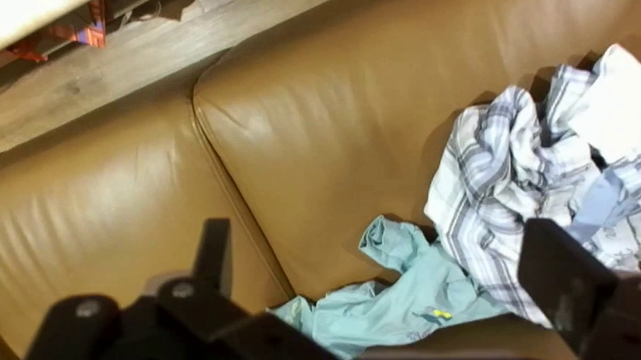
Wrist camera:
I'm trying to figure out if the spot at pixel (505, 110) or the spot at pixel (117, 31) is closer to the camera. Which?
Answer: the spot at pixel (505, 110)
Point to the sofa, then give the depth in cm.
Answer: (335, 119), 70.6 centimetres
